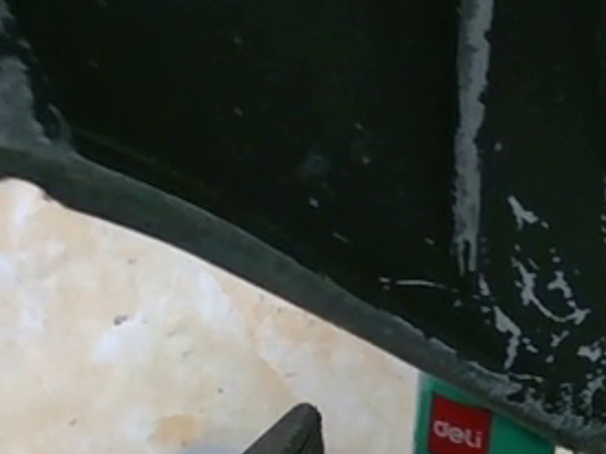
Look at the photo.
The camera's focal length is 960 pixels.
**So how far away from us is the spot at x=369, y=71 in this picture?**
The spot at x=369, y=71 has a depth from the camera of 8.8 centimetres.

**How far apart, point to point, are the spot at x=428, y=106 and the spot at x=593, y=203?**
The distance of the spot at x=428, y=106 from the spot at x=593, y=203 is about 2.2 centimetres.

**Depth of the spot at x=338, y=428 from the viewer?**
The spot at x=338, y=428 sits 34.1 centimetres from the camera.

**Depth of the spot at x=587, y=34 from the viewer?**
The camera is separated from the spot at x=587, y=34 by 8.9 centimetres.

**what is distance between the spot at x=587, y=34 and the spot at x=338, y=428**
From the spot at x=587, y=34 to the spot at x=338, y=428 it is 26.8 centimetres.

